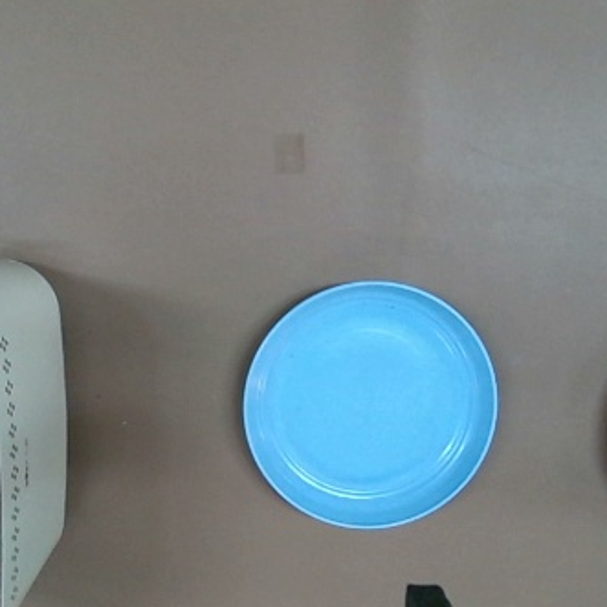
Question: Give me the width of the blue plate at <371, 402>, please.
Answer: That'd be about 0.200 m.

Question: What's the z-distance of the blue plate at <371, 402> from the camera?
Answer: Its depth is about 0.570 m.

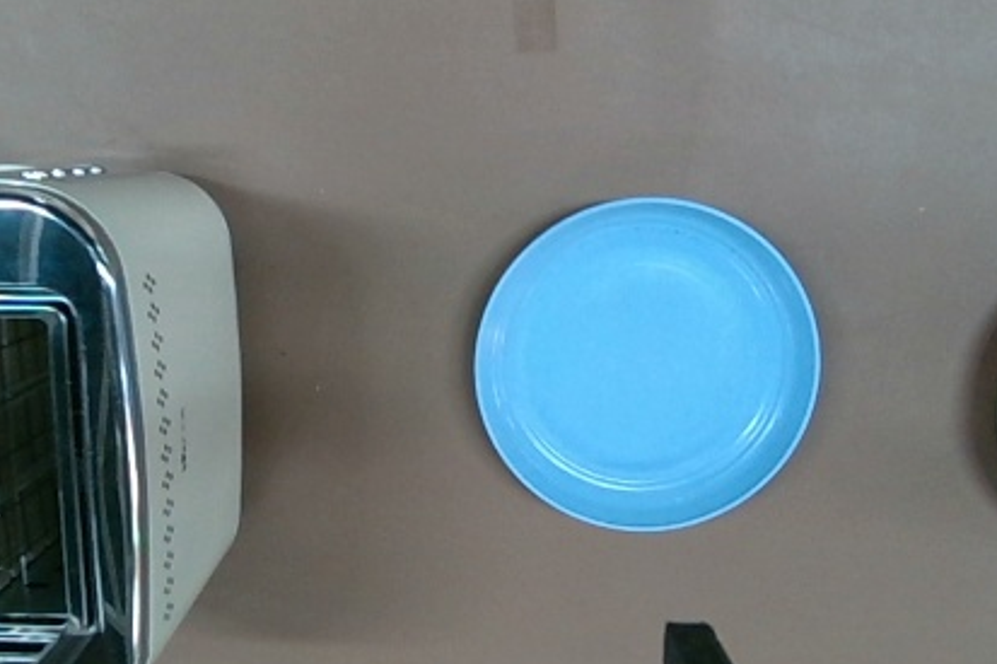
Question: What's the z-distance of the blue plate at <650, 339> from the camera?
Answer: Its depth is about 0.553 m.

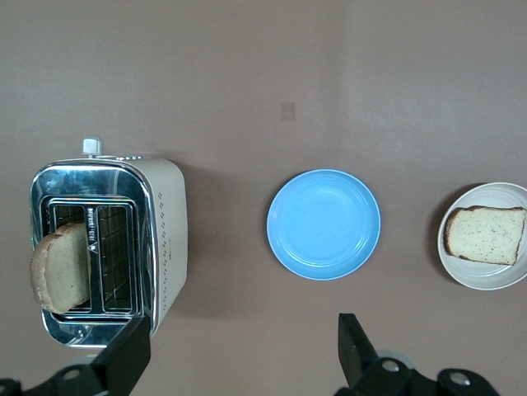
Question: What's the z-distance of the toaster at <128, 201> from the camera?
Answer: Its depth is about 0.385 m.

